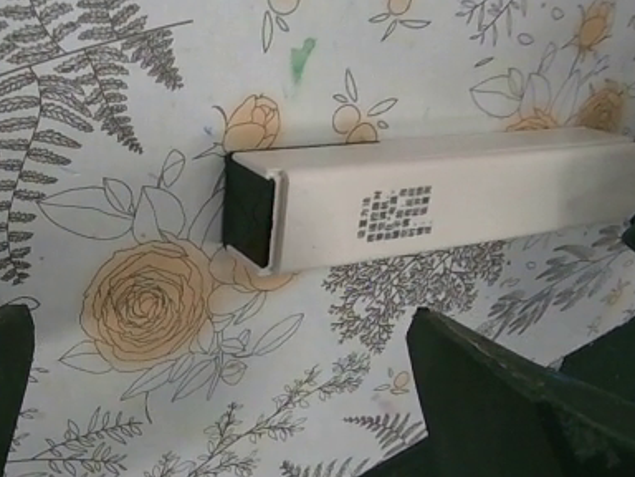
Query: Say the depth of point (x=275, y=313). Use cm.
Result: I'd say 20.8 cm.
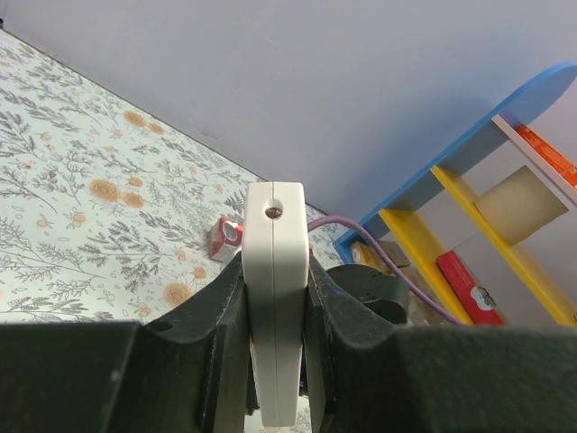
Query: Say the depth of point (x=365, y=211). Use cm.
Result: I'd say 94.4 cm.
